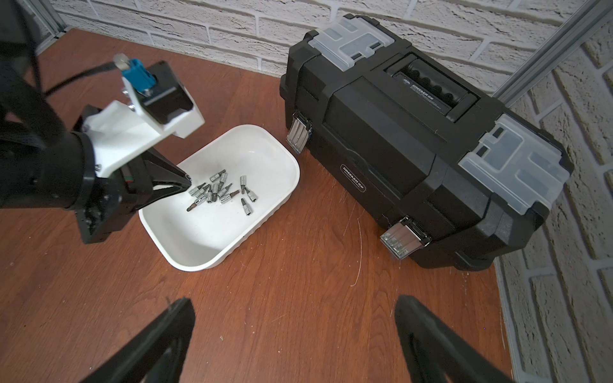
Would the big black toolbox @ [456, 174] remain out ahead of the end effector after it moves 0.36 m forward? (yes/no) no
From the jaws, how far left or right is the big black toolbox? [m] 0.185 m right, more or less.
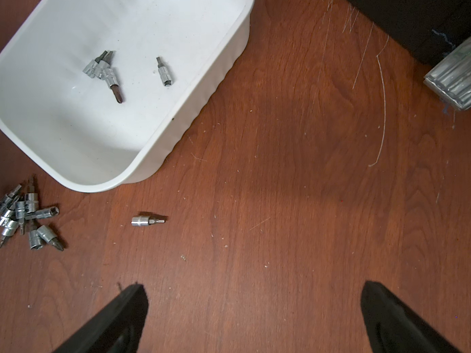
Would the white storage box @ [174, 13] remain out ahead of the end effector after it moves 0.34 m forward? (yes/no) no
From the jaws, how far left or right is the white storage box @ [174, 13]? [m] 0.097 m left, more or less.
